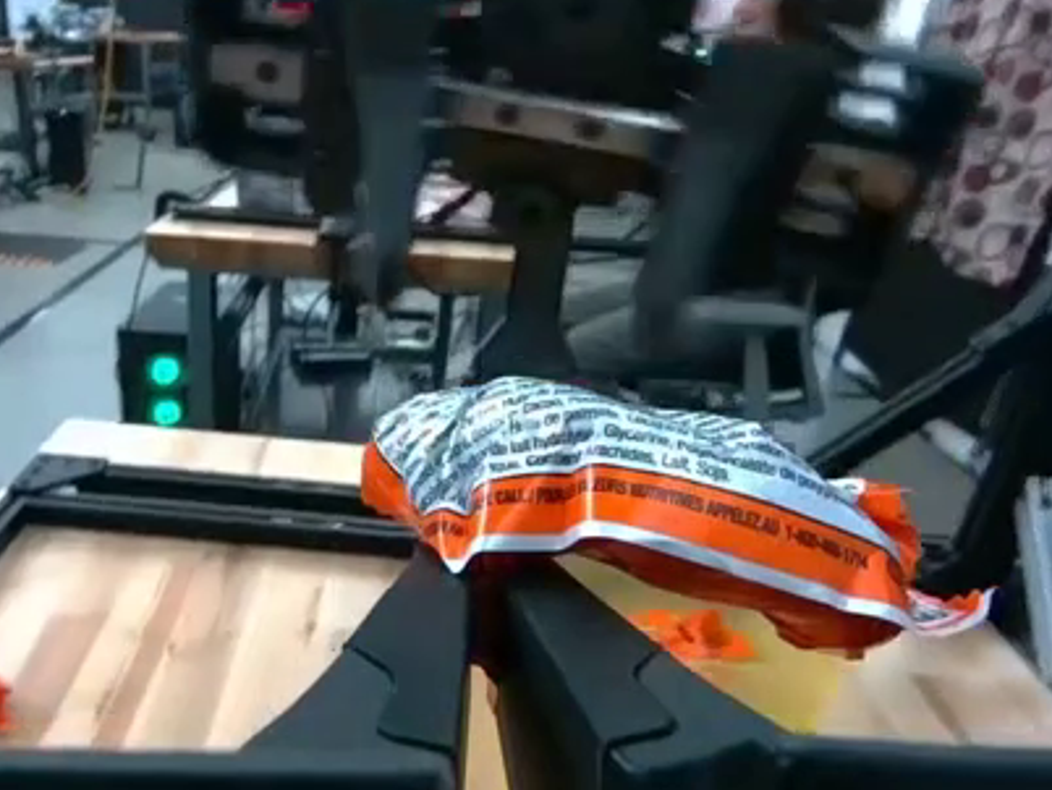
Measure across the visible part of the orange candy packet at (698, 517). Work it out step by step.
True size ≈ 6.9 cm
Edge pixels: (371, 446), (913, 564)
Size in the image = √((913 - 371)² + (564 - 446)²) = 555 px
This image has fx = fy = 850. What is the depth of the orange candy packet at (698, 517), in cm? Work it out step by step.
Distance = focal length · true size / size in the image = 850 · 6.9 / 555 = 10.6 cm
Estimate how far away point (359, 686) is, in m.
0.067
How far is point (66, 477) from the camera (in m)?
0.676
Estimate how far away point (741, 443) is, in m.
0.104
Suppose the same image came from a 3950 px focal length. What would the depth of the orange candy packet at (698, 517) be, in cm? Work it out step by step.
Distance = focal length · true size / size in the image = 3950 · 6.9 / 555 = 49.1 cm
